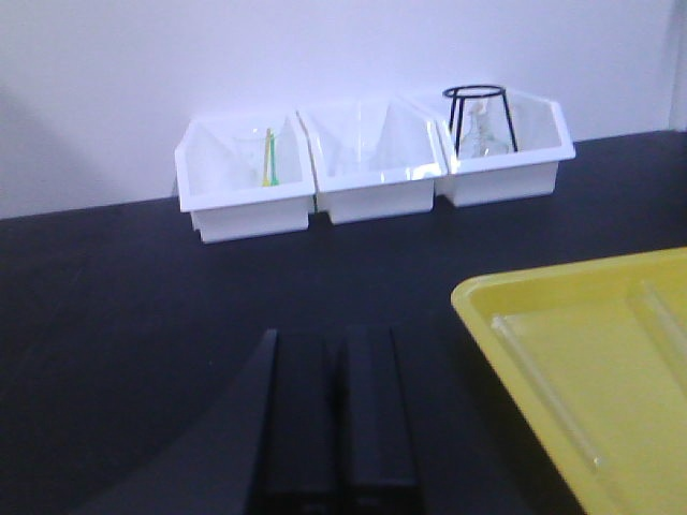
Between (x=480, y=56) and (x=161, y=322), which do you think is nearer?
(x=161, y=322)

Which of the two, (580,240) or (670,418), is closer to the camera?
(670,418)

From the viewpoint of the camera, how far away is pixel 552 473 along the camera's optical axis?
0.970 ft

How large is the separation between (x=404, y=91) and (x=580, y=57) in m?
0.285

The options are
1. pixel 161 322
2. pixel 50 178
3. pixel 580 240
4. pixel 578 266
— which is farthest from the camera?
pixel 50 178

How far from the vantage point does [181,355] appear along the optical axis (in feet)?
1.436

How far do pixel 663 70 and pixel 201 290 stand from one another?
0.814m

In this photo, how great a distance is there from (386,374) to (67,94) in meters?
0.792

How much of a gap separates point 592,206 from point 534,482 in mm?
430

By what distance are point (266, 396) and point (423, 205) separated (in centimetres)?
59.1

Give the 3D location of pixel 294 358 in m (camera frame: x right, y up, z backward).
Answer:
(-0.007, -0.024, -0.103)

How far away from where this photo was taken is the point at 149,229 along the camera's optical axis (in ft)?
2.313

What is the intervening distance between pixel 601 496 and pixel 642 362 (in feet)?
0.528

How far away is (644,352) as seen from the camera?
0.384m

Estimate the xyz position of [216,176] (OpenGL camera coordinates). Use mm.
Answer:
(-167, 83, -761)

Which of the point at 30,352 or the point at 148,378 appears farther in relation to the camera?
the point at 30,352

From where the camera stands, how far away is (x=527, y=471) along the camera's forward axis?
298 millimetres

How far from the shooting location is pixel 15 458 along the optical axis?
1.145ft

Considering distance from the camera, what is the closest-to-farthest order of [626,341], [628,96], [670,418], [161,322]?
1. [670,418]
2. [626,341]
3. [161,322]
4. [628,96]

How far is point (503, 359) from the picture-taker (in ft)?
1.121

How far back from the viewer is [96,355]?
45.0 cm

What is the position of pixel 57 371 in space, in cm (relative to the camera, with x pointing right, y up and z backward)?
(-22.4, -11.2, -43.4)

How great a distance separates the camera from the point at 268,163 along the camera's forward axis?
0.734 m
